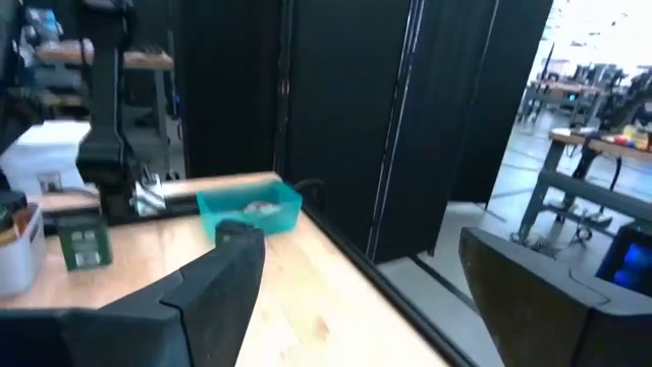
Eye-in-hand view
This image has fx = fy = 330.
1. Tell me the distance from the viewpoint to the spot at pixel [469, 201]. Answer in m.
2.80 m
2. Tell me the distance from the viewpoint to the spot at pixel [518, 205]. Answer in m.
3.03 m
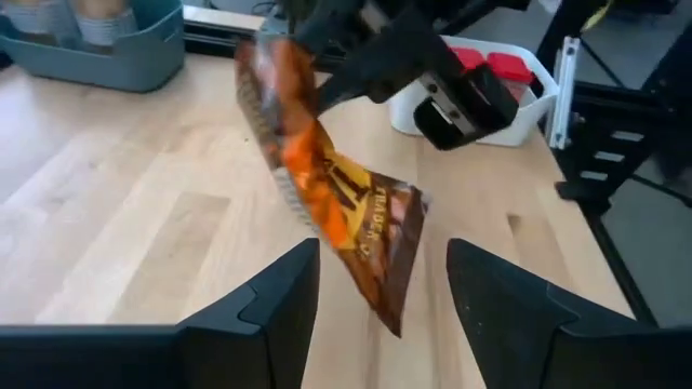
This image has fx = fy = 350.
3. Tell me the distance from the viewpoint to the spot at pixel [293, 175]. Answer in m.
0.12 m
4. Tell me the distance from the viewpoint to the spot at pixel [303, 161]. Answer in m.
0.12 m
